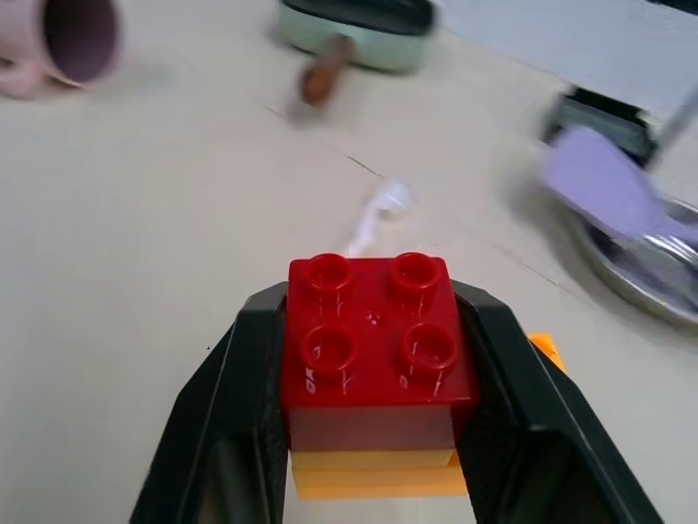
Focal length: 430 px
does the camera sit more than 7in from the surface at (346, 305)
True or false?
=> False
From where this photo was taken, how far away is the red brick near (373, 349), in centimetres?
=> Its depth is about 7.2cm.
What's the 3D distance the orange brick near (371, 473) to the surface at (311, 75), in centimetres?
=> It's about 30.5cm.
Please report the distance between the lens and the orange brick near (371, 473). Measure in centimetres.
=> It's about 8.5cm away.
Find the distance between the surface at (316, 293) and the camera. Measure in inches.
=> Around 3.0in.
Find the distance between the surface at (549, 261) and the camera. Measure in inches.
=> Roughly 11.8in.
